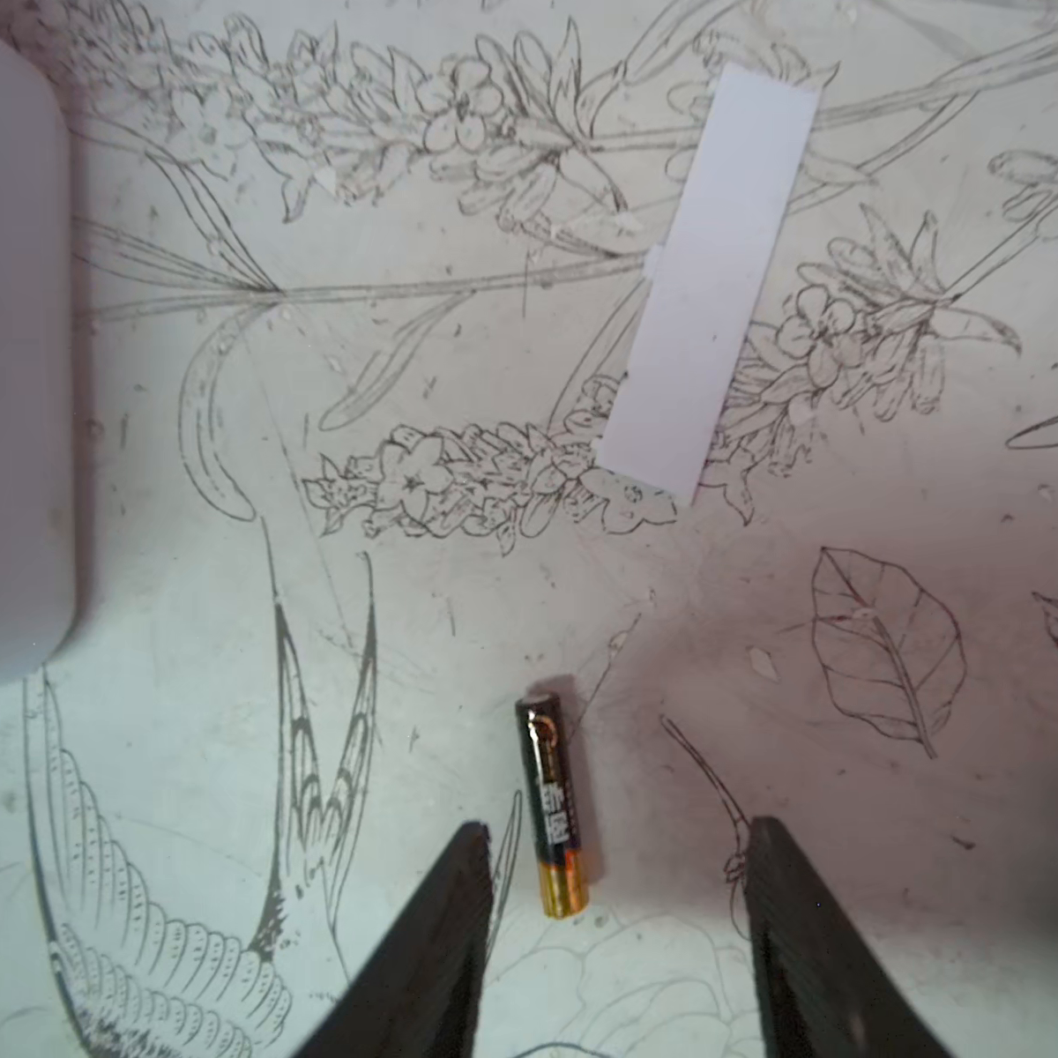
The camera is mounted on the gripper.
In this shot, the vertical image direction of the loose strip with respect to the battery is up.
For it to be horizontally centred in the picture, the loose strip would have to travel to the left.
